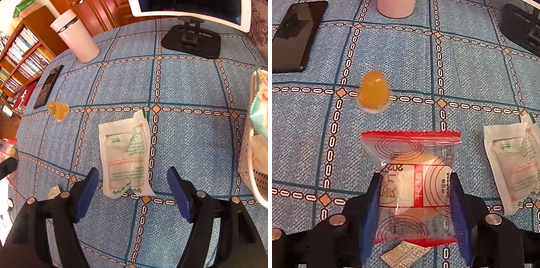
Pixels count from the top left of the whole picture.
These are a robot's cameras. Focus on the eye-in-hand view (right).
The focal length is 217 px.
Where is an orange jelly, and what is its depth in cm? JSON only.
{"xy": [373, 90], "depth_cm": 22.8}
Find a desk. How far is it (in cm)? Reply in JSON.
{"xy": [275, 141], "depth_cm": 21.4}
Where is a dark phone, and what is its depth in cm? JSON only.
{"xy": [294, 37], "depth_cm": 27.4}
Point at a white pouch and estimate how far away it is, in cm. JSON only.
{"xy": [516, 163], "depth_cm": 23.5}
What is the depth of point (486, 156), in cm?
24.7
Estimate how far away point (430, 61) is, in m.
0.29
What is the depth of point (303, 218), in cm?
18.6
